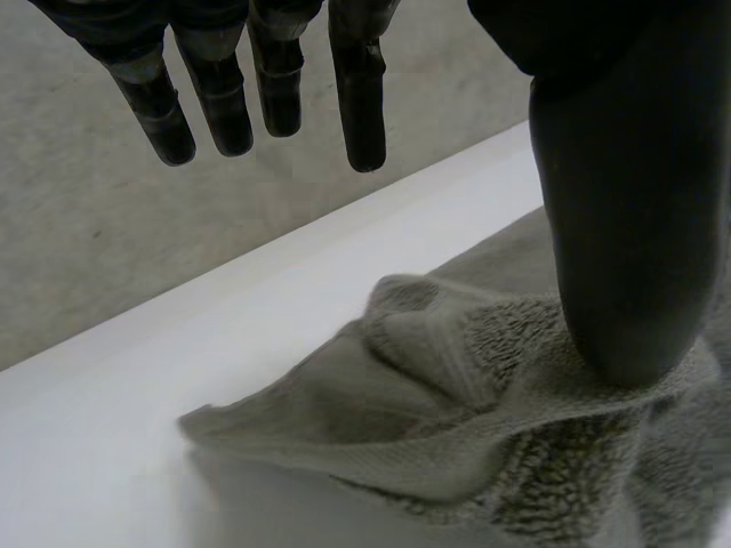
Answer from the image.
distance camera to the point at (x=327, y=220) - 65.7 centimeters
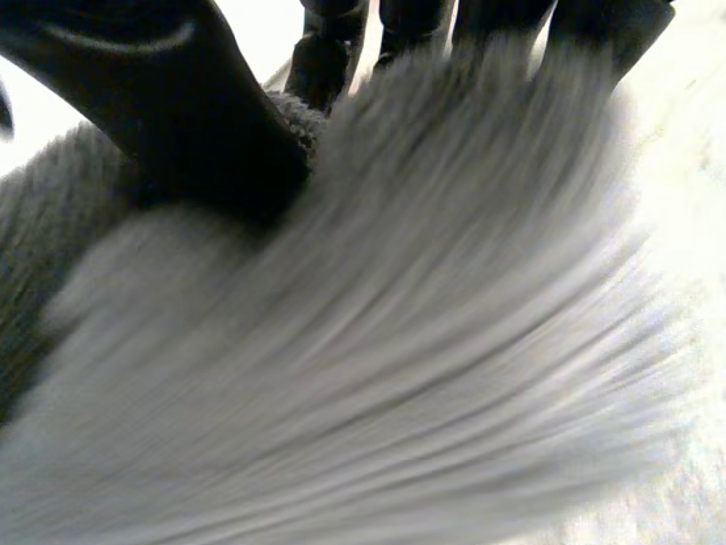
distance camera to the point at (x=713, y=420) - 52.8 centimeters
